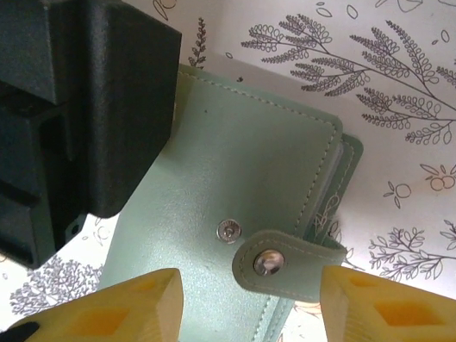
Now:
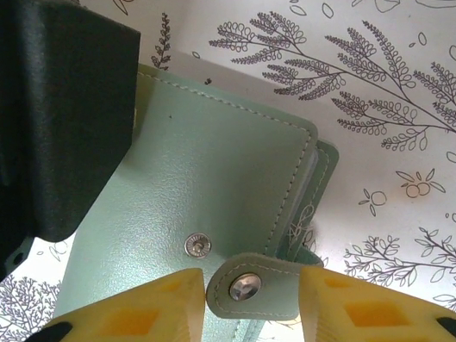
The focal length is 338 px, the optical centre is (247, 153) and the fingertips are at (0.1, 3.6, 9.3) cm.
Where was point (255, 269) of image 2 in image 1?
[278, 246]
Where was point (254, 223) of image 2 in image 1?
[281, 210]
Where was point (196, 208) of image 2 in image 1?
[228, 196]
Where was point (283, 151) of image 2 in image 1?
[308, 142]
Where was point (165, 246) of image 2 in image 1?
[198, 231]
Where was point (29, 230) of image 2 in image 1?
[84, 206]
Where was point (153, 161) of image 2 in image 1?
[189, 152]
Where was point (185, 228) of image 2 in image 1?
[217, 214]
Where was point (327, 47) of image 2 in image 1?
[351, 46]
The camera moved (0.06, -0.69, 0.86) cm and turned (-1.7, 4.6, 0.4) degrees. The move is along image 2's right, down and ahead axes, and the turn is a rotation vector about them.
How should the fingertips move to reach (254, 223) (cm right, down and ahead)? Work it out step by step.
In image 1: (281, 210)
Lens distortion: small
Corrected for the turn = (281, 210) rotated by (1.7, -4.6, -0.4) degrees = (254, 199)
Shift in y = 199 - 223 = -24 px
Pixels from centre = 199 - 153 = 46 px
Depth = (focal length * move down - pixels from centre * move ahead) / shift = (338 * (-0.69) - 46 * 0.86) / (-24) = (-233.22 - 39.56) / (-24) = -272.78 / (-24) = 11.4 cm
Right of the camera = (x - centre x) * depth / focal length = (254 - 247) * 11.4 / 338 = 0.2 cm
Down from the camera = (y - centre y) * depth / focal length = (223 - 153) * 11.4 / 338 = 2.4 cm
Offset = (right, down, depth) - fingertips = (0.2, 2.4, 11.4) - (0.1, 3.6, 9.3) = (0.1, -1.2, 2.1) cm
If I closed now, would that point be between the fingertips? no
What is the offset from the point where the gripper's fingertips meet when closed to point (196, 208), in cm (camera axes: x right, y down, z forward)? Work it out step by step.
In image 1: (228, 196)
Lens distortion: small
Corrected for the turn = (228, 196) rotated by (1.7, -4.6, -0.4) degrees = (201, 186)
Shift in y = 186 - 208 = -22 px
Pixels from centre = 186 - 153 = 33 px
Depth = (focal length * move down - pixels from centre * move ahead) / shift = (338 * (-0.69) - 33 * 0.86) / (-22) = (-233.22 - 28.38) / (-22) = -261.6 / (-22) = 11.9 cm
Right of the camera = (x - centre x) * depth / focal length = (196 - 247) * 11.9 / 338 = -1.8 cm
Down from the camera = (y - centre y) * depth / focal length = (208 - 153) * 11.9 / 338 = 1.9 cm
Offset = (right, down, depth) - fingertips = (-1.8, 1.9, 11.9) - (0.1, 3.6, 9.3) = (-1.9, -1.7, 2.6) cm
If I closed now, would that point be between the fingertips? no
